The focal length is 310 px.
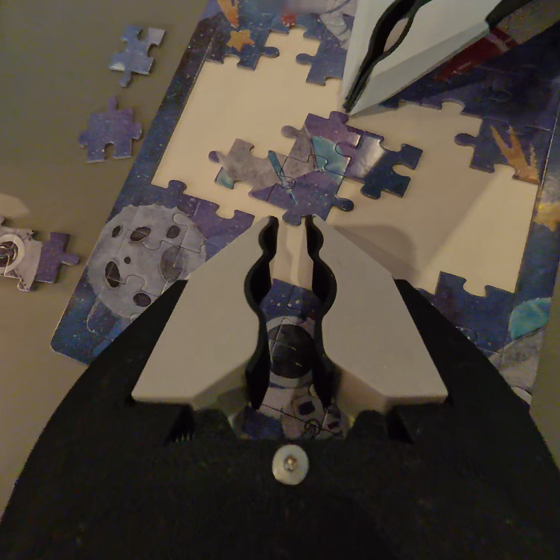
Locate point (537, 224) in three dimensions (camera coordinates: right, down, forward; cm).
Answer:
(11.9, -2.6, 13.3)

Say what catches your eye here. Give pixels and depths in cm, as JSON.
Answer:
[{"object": "puzzle tray", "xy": [167, 110], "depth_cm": 17.3}]

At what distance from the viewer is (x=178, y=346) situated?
0.256 ft

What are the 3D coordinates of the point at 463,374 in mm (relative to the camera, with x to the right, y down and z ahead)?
(42, 21, 69)

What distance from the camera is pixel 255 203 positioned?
0.516 ft

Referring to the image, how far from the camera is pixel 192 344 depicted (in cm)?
7.8

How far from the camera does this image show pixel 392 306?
3.40 inches

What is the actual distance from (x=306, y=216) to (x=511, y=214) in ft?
0.314

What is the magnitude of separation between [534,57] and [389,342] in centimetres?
17.8

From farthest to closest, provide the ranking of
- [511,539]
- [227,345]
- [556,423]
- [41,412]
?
[41,412] > [556,423] > [227,345] > [511,539]

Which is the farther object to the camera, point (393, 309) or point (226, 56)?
point (226, 56)

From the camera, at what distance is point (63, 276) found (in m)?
0.171

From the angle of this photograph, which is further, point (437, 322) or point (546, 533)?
point (437, 322)

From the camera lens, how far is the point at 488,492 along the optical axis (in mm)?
49

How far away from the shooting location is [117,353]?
3.04 inches

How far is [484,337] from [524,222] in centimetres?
5.6

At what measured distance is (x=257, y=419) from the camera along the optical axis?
14.4 centimetres

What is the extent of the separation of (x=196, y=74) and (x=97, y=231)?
0.347 ft
